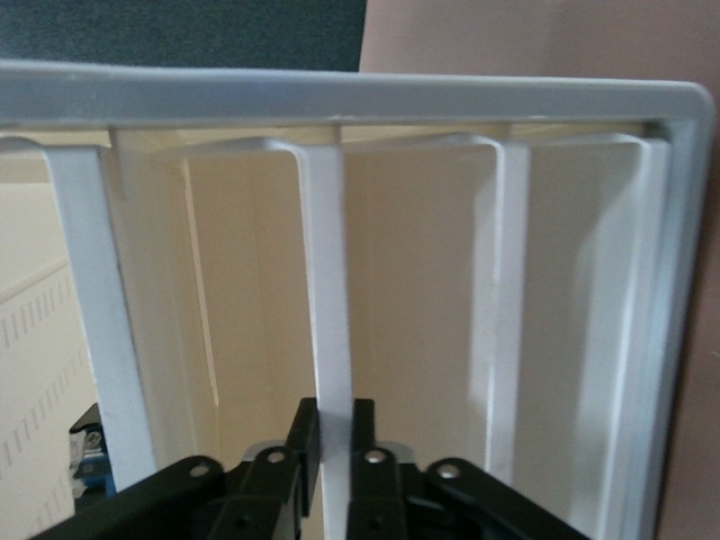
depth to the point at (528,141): 6.0 inches
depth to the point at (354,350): 9.7 inches
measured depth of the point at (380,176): 8.6 inches
